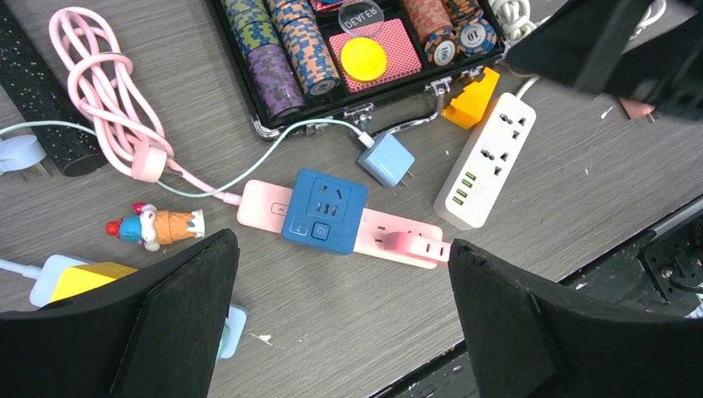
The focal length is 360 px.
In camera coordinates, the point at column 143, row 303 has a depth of 3.1 inches.
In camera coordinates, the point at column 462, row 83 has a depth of 15.7 inches.
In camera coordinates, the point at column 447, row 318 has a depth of 15.1 inches.
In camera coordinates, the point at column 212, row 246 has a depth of 4.8 inches.
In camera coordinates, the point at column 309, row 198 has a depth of 11.3 inches.
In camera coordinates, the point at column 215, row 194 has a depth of 13.5 inches.
